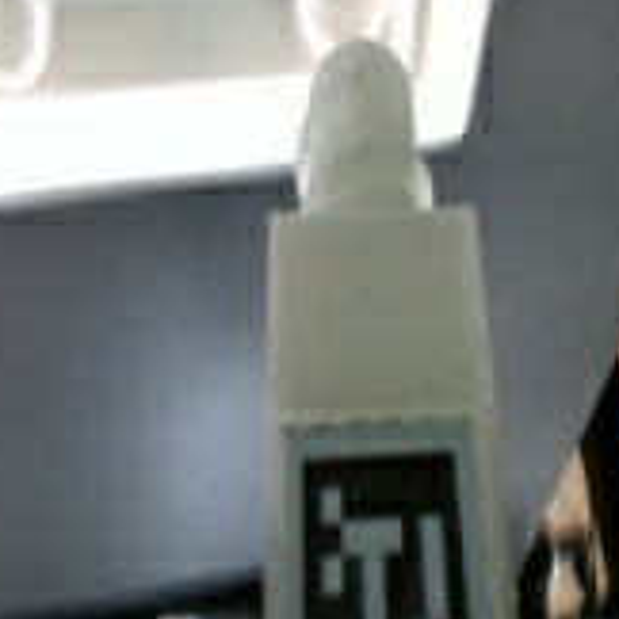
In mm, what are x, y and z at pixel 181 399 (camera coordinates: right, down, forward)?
(-73, 29, 352)

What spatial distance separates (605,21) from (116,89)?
0.198 metres

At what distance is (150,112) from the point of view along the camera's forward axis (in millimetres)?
227

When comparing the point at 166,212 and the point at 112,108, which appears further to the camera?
the point at 166,212

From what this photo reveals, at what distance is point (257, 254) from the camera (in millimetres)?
300

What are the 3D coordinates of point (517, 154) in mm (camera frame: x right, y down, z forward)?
(99, -42, 284)

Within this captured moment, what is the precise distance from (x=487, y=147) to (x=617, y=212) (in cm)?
8.4

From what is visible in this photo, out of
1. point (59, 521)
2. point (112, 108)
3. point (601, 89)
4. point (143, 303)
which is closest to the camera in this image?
point (112, 108)

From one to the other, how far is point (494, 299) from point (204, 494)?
203 mm

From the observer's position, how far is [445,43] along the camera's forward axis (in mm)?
212

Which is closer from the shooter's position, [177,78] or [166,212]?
[177,78]

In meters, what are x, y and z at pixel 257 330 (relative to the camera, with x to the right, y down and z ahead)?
(-0.028, 0.006, 0.328)

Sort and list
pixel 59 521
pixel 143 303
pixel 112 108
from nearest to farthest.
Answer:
pixel 112 108, pixel 143 303, pixel 59 521

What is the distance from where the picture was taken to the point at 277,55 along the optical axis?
241 mm

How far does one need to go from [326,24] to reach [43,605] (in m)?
0.376

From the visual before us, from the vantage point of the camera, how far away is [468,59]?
0.216 meters

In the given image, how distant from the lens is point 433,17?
0.208 m

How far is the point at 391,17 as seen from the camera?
0.686 feet

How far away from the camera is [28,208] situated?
272 mm

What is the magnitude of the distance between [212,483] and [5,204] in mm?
173

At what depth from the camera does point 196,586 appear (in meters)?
0.475

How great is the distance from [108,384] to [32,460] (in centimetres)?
6.6
